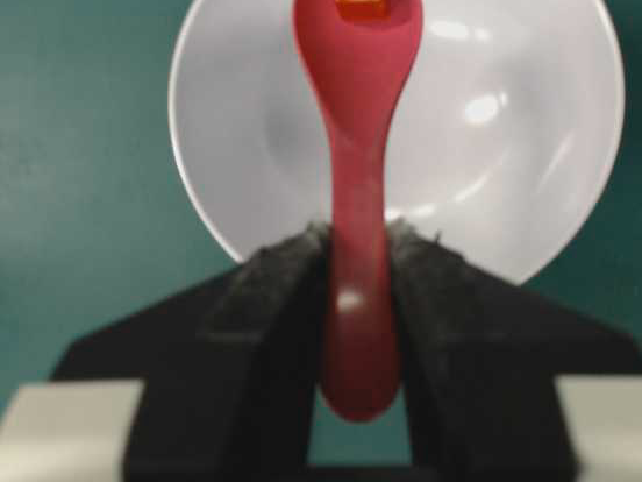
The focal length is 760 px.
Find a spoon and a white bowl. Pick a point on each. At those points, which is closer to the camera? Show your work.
Spoon: pixel (357, 54), depth ≈ 16.8 cm
White bowl: pixel (505, 133), depth ≈ 29.7 cm
Compare the depths: 16.8 < 29.7
Closer: spoon
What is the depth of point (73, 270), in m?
0.320
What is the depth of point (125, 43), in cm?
33.6
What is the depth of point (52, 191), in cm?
32.7
